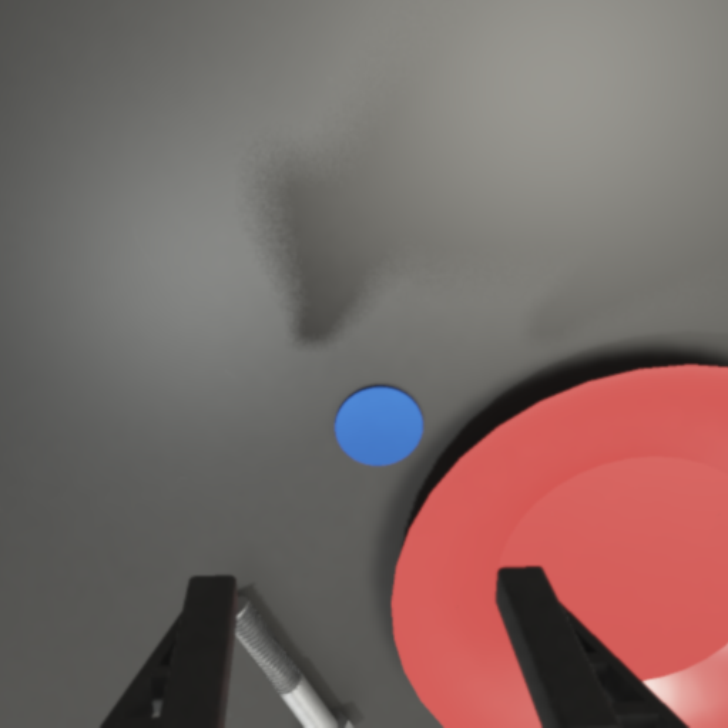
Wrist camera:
Does the TCP fall short of the plate seen at (636, 549) after 20 centimeters along its heading?
Answer:
No
Left or right of the gripper: the plate seen at (636, 549)?
Answer:
Right
How much farther forward along the gripper's axis is the coin seen at (378, 425) than the fingertips (cm)? No need to be exact.
Answer:
8 centimeters
How far forward along the gripper's pointing direction does the bolt seen at (284, 671) sit relative to the gripper's fingertips (cm)? No need to be exact.
Answer:
8 centimeters
Along the tool's pointing axis, how far past the tip is point (22, 232) (cm)? No need to be exact.
Answer:
9 centimeters
Which way is the bolt seen at (284, 671), left or right of the gripper jaws?
Answer:
Left
What is the Euclidean distance from the gripper fingertips to point (630, 201) (cm)? No need to be exact.
Answer:
13 centimeters
sideways move needed to align with the coin seen at (378, 425) (cm)? No need to be exact.
Answer:
Right by 1 centimeter
